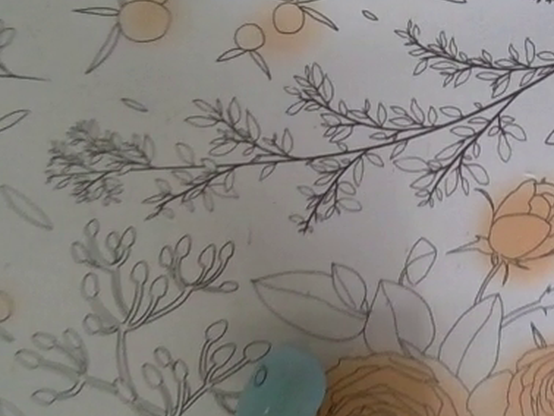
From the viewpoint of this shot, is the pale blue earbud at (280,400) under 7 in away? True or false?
True
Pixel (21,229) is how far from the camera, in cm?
~12.7 cm
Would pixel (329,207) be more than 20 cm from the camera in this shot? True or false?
False
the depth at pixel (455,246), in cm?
~12.1 cm
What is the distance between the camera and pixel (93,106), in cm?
~12.6 cm
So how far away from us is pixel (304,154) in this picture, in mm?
~123 mm
